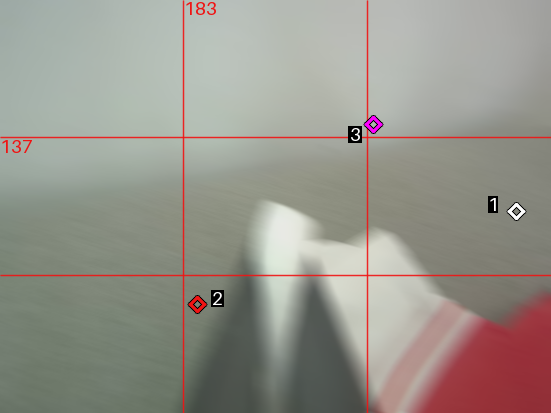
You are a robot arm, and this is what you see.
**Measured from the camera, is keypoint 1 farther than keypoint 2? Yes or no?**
Yes

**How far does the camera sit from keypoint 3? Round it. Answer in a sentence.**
I'd say 43 cm.

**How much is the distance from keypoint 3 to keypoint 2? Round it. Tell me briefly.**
Straight line: 38 cm.

